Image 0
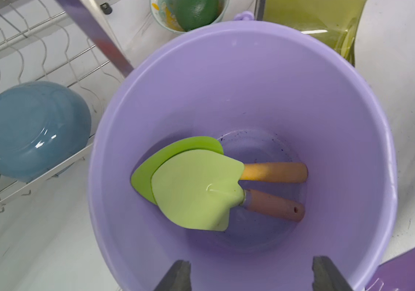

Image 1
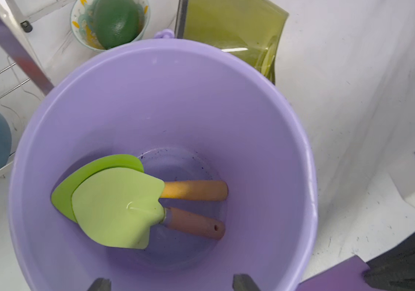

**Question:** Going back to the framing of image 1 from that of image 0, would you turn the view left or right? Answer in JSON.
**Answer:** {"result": "right"}

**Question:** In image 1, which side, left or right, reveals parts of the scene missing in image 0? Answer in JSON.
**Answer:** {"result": "right"}

